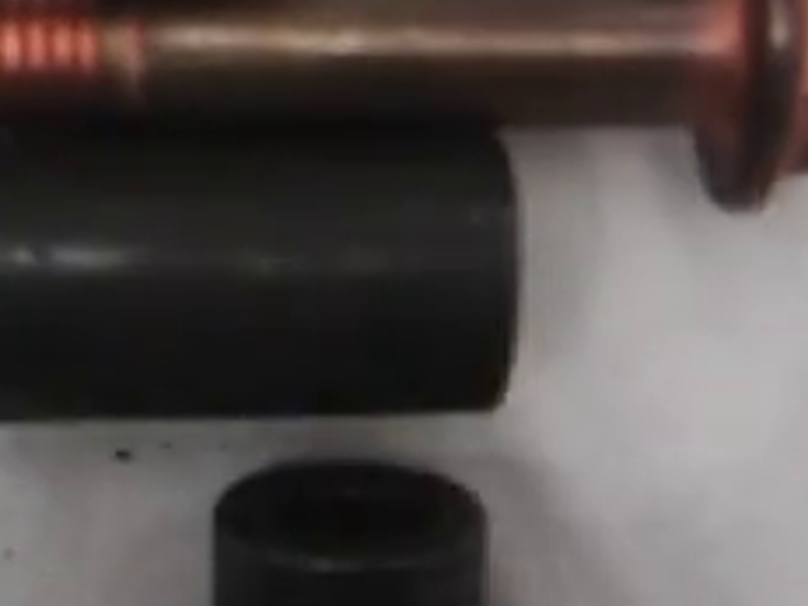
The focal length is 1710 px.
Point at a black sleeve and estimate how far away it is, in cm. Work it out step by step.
Position in the image: (222, 267)
Edges: (227, 132), (230, 419)
Apparent span = sqrt((230 - 227)**2 + (419 - 132)**2) = 287 px
True span ~ 1.8 cm
Depth = focal length * true span / apparent span = 1710 * 1.8 / 287 = 10.7 cm
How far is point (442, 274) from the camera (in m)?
0.105
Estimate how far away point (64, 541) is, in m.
0.122
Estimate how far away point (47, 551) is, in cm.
12.3
